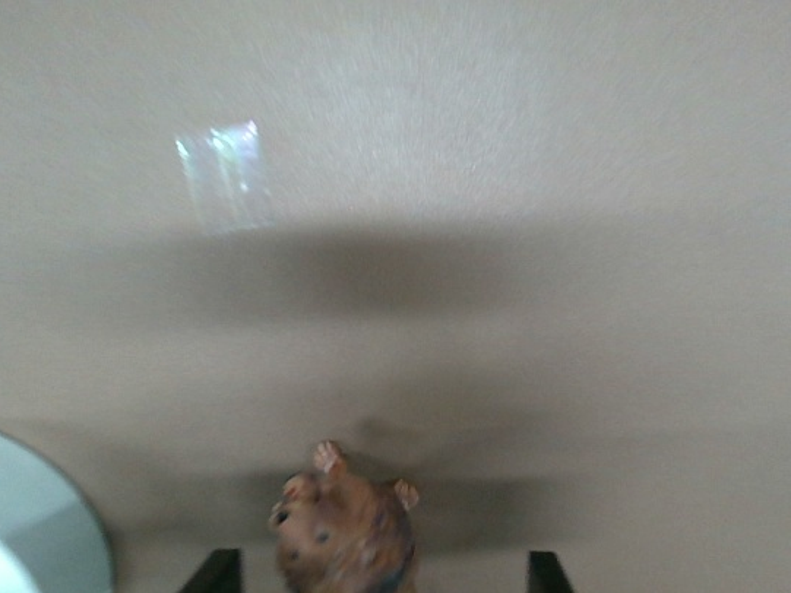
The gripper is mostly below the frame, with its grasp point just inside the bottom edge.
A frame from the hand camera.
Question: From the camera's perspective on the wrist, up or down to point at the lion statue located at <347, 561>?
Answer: up

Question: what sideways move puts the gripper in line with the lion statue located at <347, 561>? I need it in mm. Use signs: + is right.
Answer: -7

